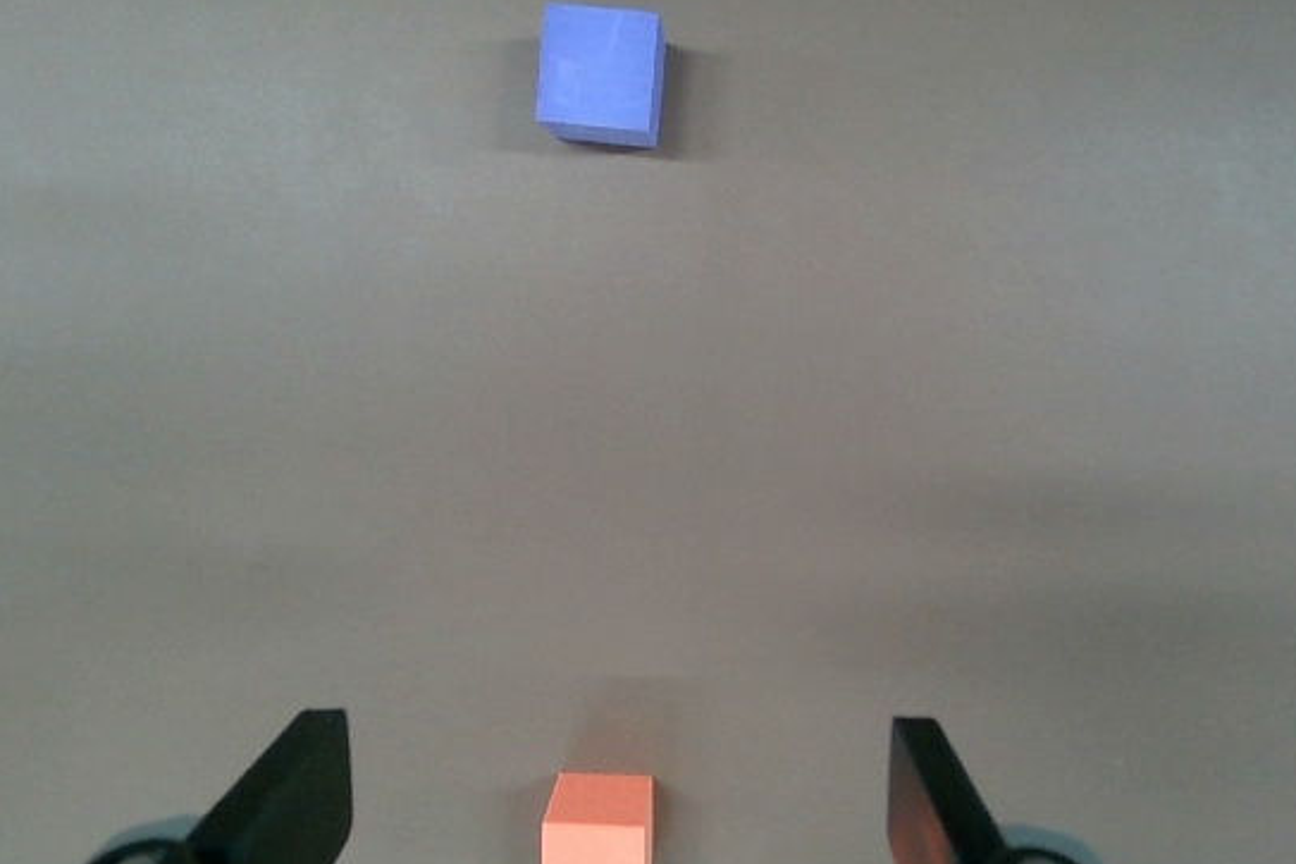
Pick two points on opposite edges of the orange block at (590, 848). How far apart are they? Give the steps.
Real span ≈ 6.5 cm
Edge pixels: (539, 846), (651, 852)
Span in the image = sqrt((651 - 539)^2 + (852 - 846)^2) = 112 px
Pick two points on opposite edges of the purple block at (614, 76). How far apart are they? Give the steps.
Real span ≈ 6.5 cm
Edge pixels: (539, 69), (664, 82)
Span in the image = sqrt((664 - 539)^2 + (82 - 69)^2) = 126 px
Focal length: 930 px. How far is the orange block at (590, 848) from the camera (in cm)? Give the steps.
Depth = focal length * real span / span in the image = 930 * 6.5 / 112 = 54.0 cm
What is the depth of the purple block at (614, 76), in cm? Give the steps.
Depth = focal length * real span / span in the image = 930 * 6.5 / 126 = 48.0 cm
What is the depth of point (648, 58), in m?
0.472
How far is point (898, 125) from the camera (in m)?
0.528
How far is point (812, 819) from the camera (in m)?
0.587
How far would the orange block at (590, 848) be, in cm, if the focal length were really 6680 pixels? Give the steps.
Depth = focal length * real span / span in the image = 6680 * 6.5 / 112 = 387.7 cm
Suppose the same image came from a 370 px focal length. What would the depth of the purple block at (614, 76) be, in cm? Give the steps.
Depth = focal length * real span / span in the image = 370 * 6.5 / 126 = 19.1 cm
